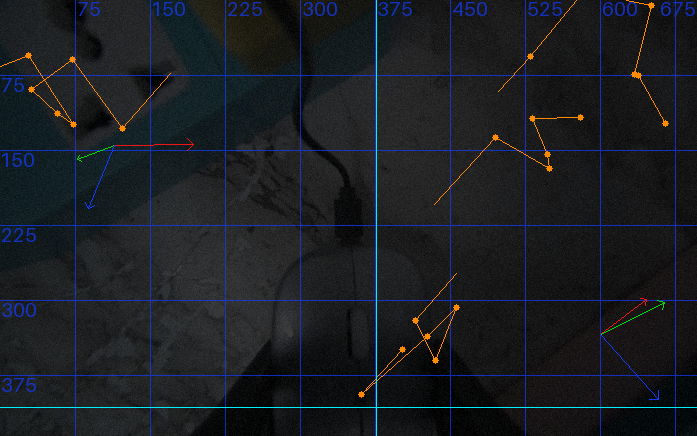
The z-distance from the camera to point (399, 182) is 95 millimetres.
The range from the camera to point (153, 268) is 94 millimetres.
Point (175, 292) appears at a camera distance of 96 millimetres.
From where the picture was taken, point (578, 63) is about 94 millimetres away.
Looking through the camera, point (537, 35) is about 92 millimetres away.
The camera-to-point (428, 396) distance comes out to 75 millimetres.
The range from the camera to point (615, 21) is 93 millimetres.
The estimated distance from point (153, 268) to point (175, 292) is 12 millimetres.
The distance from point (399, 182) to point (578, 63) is 81 millimetres.
